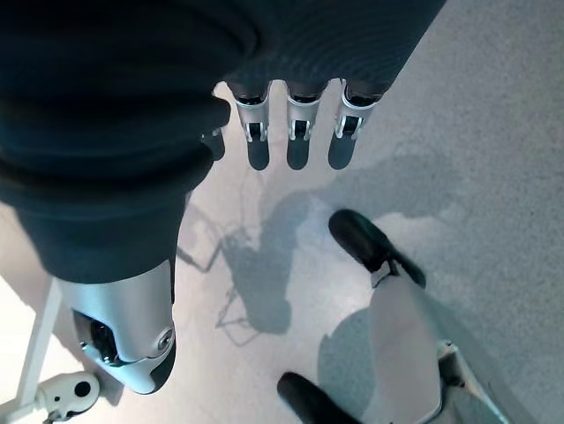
What is the distance between the camera and point (134,323)? Tell me briefly. Around 3.8 inches.
what is the distance from camera to point (204,253) minus the distance to point (139,27)
Tell me briefly. My estimate is 25.3 inches.
In this picture, how far from the camera is point (462,74)? Tell me briefly. I'd estimate 20.7 inches.
How much distance separates the camera from point (125,316)? Tell me briefly. Around 3.7 inches.
